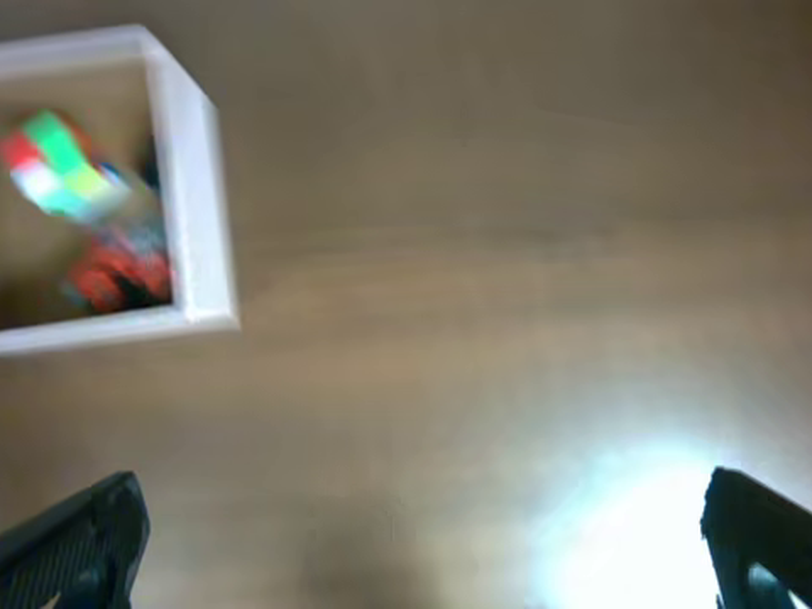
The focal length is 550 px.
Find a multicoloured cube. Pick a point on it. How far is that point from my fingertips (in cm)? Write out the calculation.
Where the fingertips would meet: at (410, 504), depth ~ 9.5 cm
Multicoloured cube: at (71, 185), depth ~ 41.0 cm
Forward = object depth - fingertip depth = 41.0 - 9.5 = 31.5 cm
Right of the fingertips ~ -25.5 cm
Down from the fingertips ~ -12.3 cm
Straight-line distance = sqrt(forward**2 + right**2 + down**2) = sqrt(31.5**2 + (-25.5)**2 + (-12.3)**2) = 42.4 cm
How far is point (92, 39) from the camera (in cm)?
37.3
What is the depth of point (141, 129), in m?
0.46
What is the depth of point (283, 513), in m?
0.44
